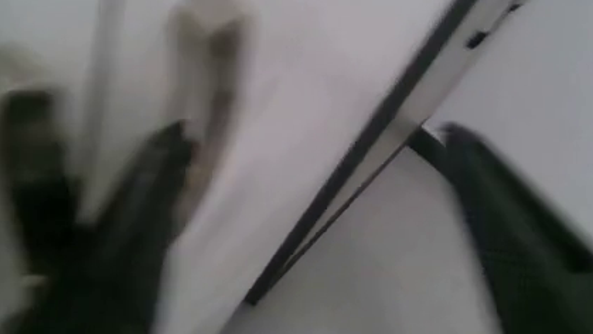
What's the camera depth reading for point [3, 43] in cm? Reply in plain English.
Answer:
About 11.1 centimetres.
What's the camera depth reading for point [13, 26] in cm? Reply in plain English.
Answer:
About 11.0 centimetres.
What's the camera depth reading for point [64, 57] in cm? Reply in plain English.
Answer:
About 13.0 centimetres.
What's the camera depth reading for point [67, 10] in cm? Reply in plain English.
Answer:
About 12.2 centimetres.
